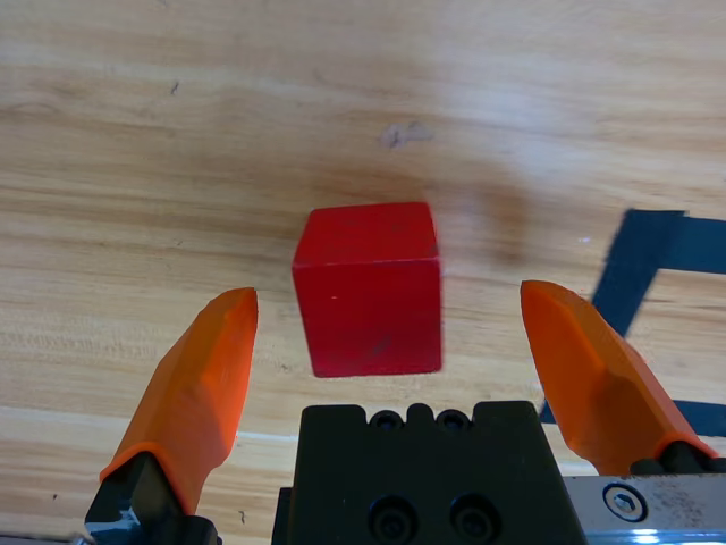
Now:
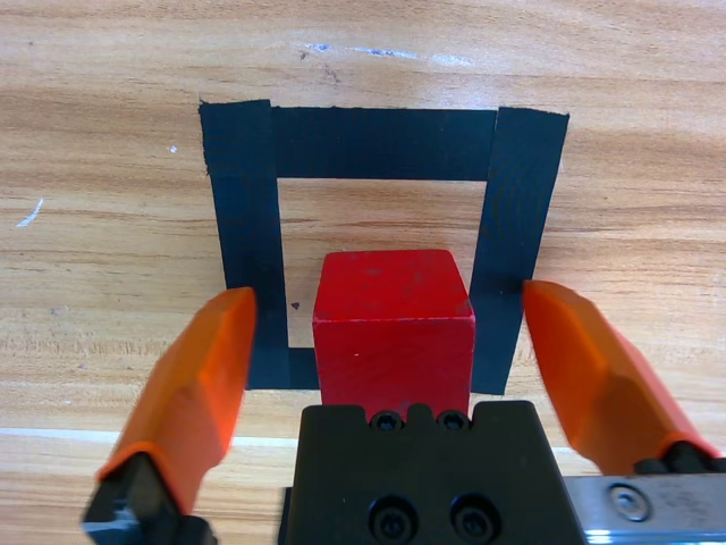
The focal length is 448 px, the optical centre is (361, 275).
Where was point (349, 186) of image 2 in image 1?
[714, 279]
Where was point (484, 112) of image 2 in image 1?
out of view
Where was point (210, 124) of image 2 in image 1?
[626, 224]
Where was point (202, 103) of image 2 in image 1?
[628, 209]
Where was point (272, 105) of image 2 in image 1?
[685, 215]
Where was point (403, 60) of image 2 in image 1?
out of view
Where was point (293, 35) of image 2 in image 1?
out of view
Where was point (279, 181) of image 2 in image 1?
[659, 270]
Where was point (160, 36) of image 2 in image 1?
[622, 157]
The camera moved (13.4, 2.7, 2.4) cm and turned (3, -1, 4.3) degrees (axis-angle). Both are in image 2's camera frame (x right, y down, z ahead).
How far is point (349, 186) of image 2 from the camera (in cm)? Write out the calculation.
Same point in image 1: (714, 279)
Lens distortion: small
With the camera's turn undone = (714, 279) rotated by (-3, 1, -4.3) degrees = (727, 276)
Parallax in x = 727 - 349 = 378 px
Pixels from centre = 727 - 361 = 366 px
Depth = (focal length · move right - pixels from centre · move ahead) / parallax = (448 · 13.4 - 366 · 2.4) / 378 = (6003.2 - 878.4) / 378 = 5124.8 / 378 = 13.6 cm
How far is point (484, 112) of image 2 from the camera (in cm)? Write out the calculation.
Same point in image 1: out of view, so can't triangulate
Estimated depth ≈ 12.3 cm
